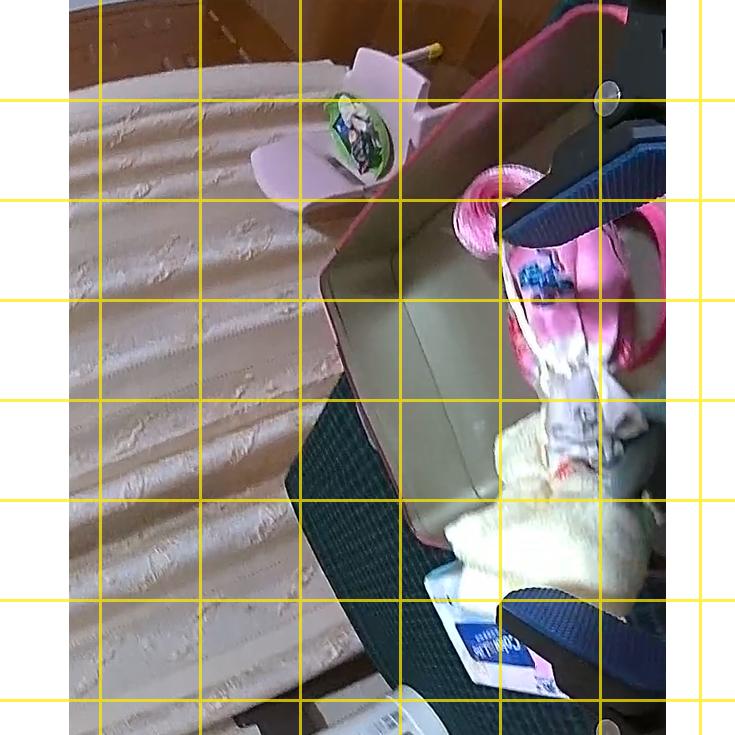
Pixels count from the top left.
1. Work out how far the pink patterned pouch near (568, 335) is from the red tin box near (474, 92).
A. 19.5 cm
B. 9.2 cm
B
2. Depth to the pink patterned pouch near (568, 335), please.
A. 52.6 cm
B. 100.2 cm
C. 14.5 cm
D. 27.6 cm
C
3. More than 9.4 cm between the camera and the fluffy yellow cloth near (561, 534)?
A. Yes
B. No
A
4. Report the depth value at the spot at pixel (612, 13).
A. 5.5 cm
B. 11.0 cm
B
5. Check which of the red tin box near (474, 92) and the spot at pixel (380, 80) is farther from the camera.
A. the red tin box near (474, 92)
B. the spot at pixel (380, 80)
B
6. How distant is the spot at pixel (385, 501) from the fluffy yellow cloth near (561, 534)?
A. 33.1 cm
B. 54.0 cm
A
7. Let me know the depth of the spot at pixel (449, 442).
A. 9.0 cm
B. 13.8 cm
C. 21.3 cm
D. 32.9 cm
D
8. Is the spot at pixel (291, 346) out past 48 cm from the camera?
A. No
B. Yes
B
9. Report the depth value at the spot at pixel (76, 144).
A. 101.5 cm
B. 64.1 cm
A
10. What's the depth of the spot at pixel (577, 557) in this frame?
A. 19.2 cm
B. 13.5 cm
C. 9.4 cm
B
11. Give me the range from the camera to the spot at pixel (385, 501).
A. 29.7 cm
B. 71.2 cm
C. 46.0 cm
C
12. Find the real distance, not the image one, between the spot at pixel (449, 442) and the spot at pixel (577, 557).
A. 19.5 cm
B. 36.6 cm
A
